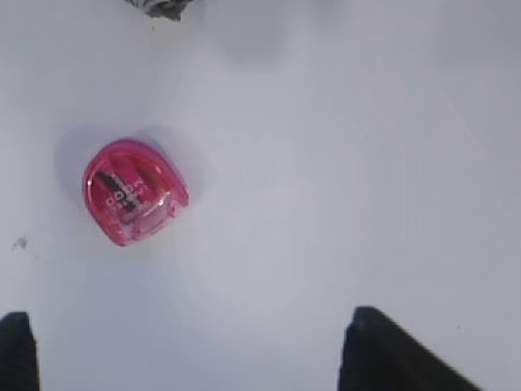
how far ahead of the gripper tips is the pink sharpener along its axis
Looking down the gripper's axis, the fingertips are behind the pink sharpener by 0.130 meters.
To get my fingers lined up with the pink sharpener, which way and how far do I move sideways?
The sideways correction needed to align the end effector with the pink sharpener is 0.017 meters left.
